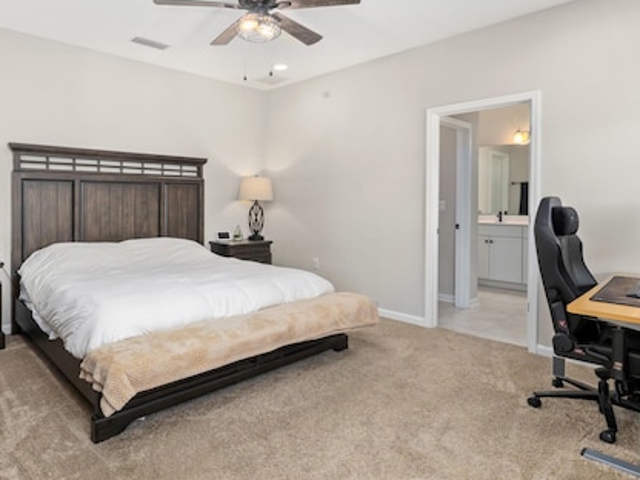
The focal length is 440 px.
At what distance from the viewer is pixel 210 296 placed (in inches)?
113

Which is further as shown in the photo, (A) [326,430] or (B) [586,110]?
(B) [586,110]

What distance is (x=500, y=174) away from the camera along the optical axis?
6917mm

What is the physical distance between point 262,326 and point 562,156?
265 cm

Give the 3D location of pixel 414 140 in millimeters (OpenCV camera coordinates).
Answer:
(909, -989, 4435)

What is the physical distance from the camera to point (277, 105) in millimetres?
5725

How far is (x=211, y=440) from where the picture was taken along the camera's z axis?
228 cm

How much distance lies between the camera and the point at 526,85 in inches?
147

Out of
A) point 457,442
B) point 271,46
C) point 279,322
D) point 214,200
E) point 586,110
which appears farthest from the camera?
point 214,200

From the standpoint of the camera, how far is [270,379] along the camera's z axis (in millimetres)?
3054

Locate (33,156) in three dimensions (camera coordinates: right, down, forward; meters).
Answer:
(-2.71, -0.79, 3.89)

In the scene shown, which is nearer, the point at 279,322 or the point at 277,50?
the point at 279,322

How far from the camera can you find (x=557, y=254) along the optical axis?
262cm

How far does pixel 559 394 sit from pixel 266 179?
3.74m

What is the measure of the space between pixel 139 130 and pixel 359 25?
2.57 m

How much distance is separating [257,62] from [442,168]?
8.35ft

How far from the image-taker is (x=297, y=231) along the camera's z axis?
5.62 m

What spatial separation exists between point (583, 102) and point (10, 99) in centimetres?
480

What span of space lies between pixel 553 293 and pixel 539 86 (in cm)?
187

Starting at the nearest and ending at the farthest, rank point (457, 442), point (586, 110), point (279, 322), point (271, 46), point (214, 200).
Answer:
1. point (457, 442)
2. point (279, 322)
3. point (586, 110)
4. point (271, 46)
5. point (214, 200)

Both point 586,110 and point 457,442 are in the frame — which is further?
point 586,110

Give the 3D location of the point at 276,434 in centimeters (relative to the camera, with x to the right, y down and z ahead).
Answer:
(-24, 101, 238)

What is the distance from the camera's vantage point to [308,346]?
3340mm
